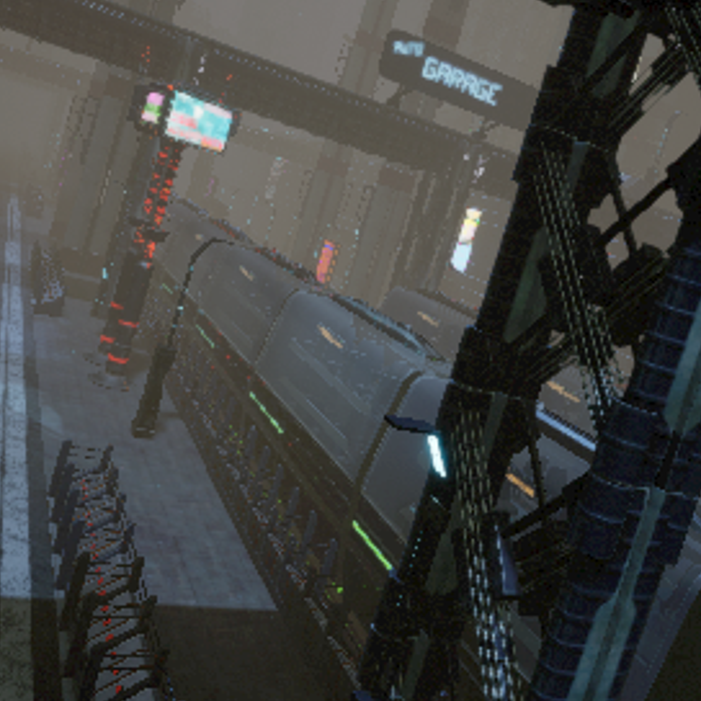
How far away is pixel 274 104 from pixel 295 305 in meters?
13.6

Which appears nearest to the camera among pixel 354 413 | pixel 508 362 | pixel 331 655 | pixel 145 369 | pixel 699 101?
pixel 508 362

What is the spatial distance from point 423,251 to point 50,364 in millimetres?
18647

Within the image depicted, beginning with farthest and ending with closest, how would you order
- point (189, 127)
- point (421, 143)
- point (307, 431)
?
point (421, 143) → point (189, 127) → point (307, 431)

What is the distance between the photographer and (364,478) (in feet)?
56.0

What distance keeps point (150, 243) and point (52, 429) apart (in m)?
6.92

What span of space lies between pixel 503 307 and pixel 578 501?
105 inches

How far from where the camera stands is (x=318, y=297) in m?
24.4

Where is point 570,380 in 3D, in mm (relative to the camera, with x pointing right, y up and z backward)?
(13325, -1549, -48668)

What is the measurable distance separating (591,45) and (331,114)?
27.8m

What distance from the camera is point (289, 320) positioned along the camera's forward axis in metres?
24.3

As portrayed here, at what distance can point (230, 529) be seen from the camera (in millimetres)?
18819

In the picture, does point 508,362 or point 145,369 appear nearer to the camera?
point 508,362

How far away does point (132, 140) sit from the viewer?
42279 mm

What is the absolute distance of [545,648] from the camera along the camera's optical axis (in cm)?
730

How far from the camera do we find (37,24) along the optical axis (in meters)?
30.9

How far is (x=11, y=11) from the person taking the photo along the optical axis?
30.2m

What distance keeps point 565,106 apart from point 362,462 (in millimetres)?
10312

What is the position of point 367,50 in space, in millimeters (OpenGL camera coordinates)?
(1343, 21164, -55910)

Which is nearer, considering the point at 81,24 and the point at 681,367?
the point at 681,367

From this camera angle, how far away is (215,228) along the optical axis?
39.5 m

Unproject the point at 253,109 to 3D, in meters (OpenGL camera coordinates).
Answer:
(-3.99, 10.42, -34.71)

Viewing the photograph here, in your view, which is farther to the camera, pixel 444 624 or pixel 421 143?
pixel 421 143
